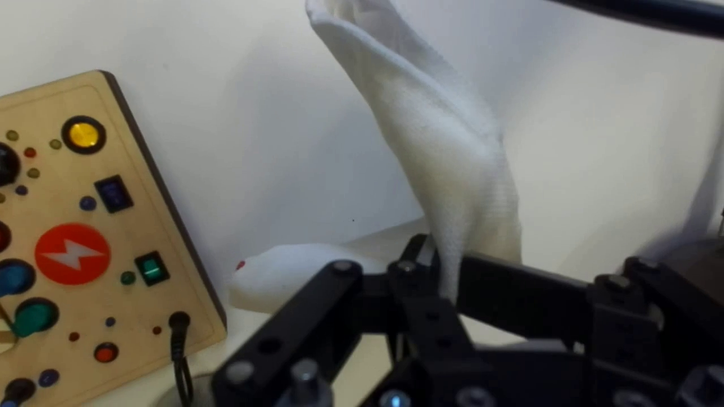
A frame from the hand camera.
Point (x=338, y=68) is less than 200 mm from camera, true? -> no
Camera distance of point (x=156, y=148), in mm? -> about 284 mm
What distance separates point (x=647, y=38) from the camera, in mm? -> about 396 mm
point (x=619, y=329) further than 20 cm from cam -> no
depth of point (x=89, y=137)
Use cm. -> about 24.0 cm
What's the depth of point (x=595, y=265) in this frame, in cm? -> about 43.0 cm
